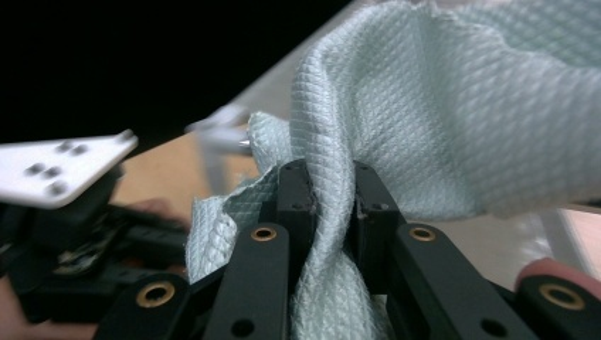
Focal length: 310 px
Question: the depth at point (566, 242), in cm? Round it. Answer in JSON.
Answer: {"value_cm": 31}

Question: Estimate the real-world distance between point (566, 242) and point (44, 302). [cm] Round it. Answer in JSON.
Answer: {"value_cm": 42}

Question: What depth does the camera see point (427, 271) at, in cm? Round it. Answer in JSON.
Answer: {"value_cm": 6}

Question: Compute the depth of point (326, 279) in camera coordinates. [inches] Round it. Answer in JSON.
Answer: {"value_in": 3}

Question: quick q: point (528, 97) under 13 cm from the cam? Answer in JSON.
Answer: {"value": true}

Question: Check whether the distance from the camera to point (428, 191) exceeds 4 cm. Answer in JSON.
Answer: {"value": true}

